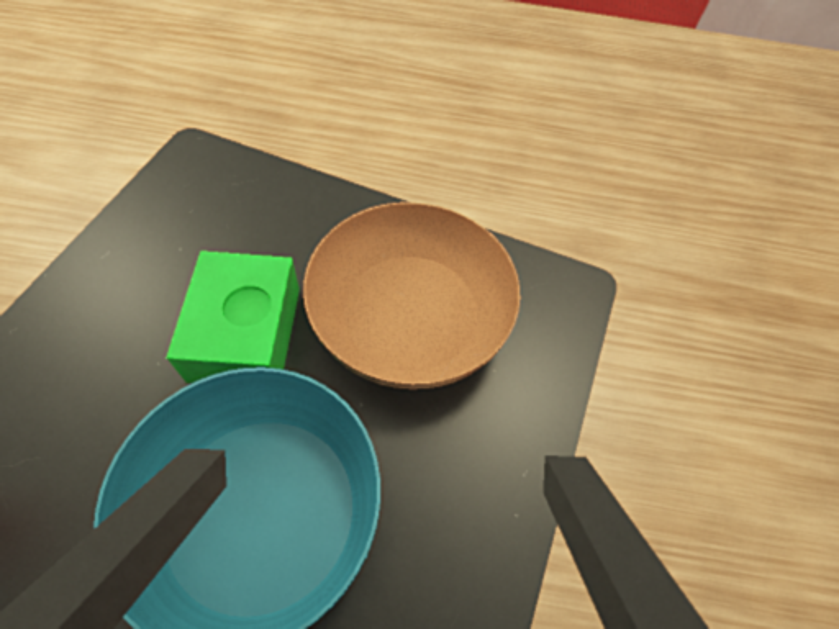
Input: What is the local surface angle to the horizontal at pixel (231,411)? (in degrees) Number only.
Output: 61
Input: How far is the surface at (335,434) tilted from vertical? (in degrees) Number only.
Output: 31
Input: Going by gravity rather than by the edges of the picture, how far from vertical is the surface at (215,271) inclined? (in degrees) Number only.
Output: 90
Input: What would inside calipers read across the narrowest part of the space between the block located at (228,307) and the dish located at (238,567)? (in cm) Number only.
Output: 0.9
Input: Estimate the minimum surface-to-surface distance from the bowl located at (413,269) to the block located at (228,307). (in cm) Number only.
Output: 1.1
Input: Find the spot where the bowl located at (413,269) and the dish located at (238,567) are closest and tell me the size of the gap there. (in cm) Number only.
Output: 2.1
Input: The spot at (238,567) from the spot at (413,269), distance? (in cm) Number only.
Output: 20.4
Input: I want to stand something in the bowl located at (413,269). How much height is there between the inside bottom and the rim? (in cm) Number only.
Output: 3.1
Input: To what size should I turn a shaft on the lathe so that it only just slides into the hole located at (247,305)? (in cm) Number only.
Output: 2.8
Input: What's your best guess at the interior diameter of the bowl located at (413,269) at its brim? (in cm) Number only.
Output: 12.7
